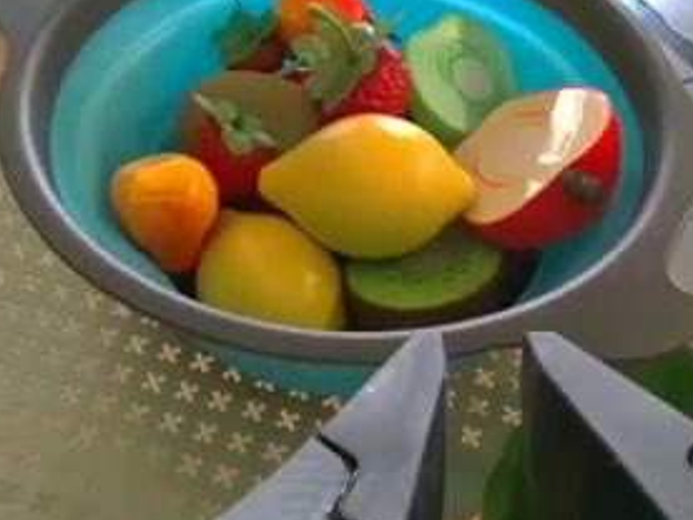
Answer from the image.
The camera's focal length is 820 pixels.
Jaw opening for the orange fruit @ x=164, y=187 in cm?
3.0 cm
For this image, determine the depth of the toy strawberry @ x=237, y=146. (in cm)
24.6 cm
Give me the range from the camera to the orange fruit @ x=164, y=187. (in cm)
23.0 cm
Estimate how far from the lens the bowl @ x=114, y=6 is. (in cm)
26.5 cm
